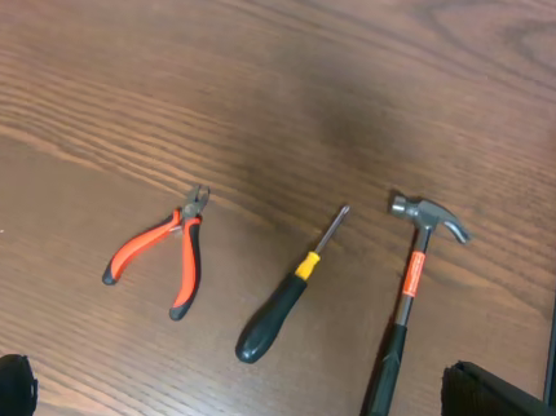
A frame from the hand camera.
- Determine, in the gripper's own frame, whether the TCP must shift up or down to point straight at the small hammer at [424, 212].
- down
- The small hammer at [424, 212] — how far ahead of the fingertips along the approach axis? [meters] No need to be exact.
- about 0.24m
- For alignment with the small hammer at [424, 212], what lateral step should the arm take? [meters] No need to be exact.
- right by 0.15m
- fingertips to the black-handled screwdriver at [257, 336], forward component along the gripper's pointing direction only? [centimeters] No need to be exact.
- about 18cm
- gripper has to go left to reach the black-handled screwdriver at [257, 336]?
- no
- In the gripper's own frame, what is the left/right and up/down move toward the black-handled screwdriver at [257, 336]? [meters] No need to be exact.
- right by 0.01m, down by 0.14m
